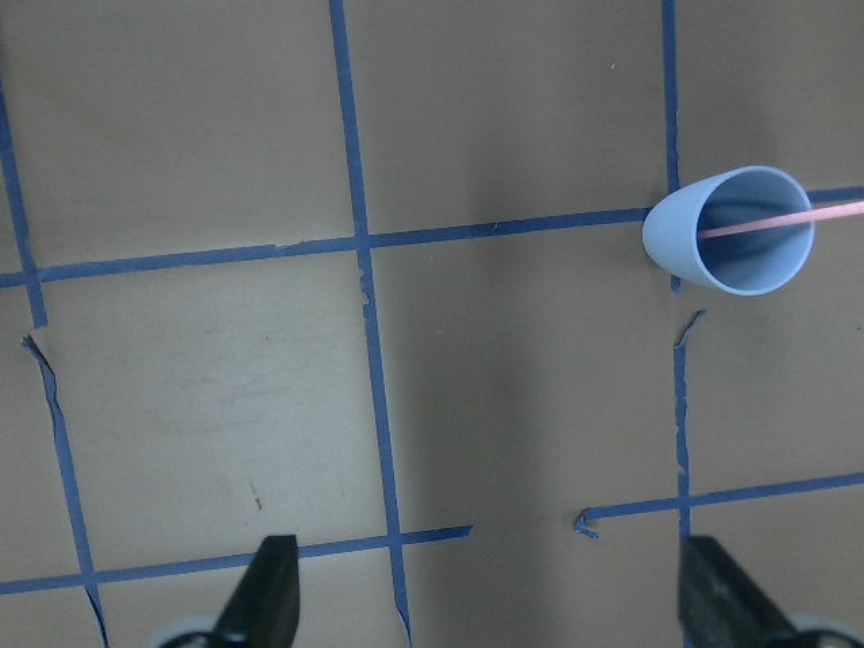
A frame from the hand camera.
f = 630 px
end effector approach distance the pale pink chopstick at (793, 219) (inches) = 9.5
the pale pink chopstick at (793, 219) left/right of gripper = right
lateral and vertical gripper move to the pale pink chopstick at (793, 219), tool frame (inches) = right 8.2, up 3.8
